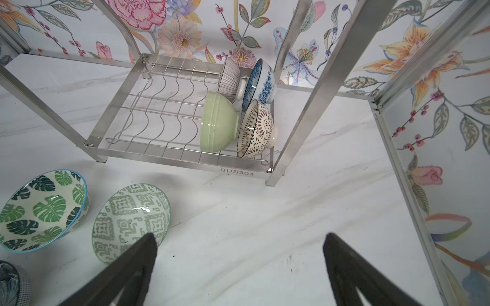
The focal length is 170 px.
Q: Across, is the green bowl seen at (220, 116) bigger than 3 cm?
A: Yes.
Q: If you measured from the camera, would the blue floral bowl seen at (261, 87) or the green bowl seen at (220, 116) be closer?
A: The green bowl.
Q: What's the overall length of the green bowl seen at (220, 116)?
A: 9.8 cm.
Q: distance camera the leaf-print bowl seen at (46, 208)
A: 31.6 cm.
